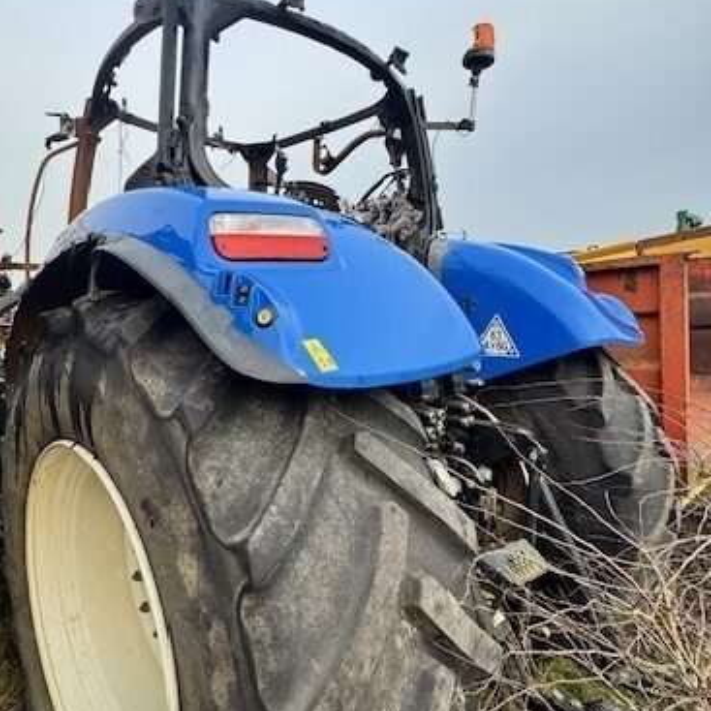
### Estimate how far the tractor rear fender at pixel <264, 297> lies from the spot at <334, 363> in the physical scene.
0.19 metres

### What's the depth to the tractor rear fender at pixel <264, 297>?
About 2.16 metres from the camera.

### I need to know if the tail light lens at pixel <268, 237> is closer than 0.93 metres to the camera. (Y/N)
N

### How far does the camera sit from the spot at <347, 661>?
Around 1.99 metres.

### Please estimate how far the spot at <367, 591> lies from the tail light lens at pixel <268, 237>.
Around 0.77 metres, point to point.

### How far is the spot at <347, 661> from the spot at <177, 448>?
Somewhere around 0.52 metres.

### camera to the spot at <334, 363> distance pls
Maybe 2.11 metres.

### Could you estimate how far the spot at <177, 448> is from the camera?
2.13 metres.

